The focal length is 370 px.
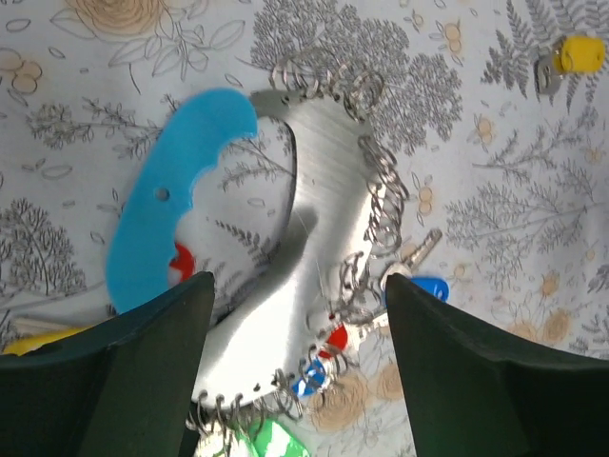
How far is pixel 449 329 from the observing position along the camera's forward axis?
89 millimetres

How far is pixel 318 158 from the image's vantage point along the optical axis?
19.4 centimetres

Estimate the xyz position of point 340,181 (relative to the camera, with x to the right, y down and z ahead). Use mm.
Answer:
(18, -28, 201)

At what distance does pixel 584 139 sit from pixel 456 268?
14.2cm

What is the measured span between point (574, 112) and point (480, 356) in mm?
266

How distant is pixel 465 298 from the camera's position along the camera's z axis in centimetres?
24.5

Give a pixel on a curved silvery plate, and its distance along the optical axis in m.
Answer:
(319, 228), 0.200 m

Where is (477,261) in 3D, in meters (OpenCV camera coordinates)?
(0.113, 0.019, 0.244)

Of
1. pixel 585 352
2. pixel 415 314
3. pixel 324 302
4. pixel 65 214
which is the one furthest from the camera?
pixel 585 352

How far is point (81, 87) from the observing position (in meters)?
0.15

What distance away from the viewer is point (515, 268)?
0.26 m

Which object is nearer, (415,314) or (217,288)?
(415,314)

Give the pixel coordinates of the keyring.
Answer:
(360, 277)

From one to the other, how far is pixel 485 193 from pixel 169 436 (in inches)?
8.73

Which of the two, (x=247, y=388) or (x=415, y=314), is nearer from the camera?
(x=415, y=314)

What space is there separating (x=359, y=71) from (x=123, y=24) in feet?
0.37

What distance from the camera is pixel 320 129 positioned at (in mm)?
193

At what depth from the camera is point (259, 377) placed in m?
0.19

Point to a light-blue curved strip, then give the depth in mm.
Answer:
(176, 190), 168 mm

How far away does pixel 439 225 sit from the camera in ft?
0.75
